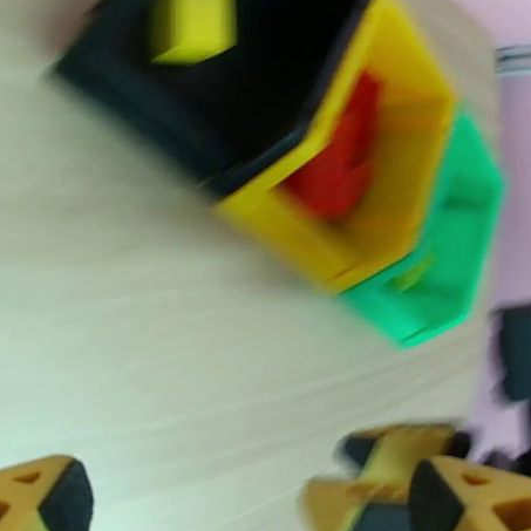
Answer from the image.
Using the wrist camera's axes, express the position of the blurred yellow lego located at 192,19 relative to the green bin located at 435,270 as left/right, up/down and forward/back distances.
7.9 inches left, 5.8 inches up and 6.9 inches back
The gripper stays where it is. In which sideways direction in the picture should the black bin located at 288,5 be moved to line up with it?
Left
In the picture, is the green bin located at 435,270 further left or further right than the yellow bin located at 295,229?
Right
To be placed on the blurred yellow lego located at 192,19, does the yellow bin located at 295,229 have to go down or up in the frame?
Up
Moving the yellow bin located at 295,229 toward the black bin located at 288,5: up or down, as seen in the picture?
Up
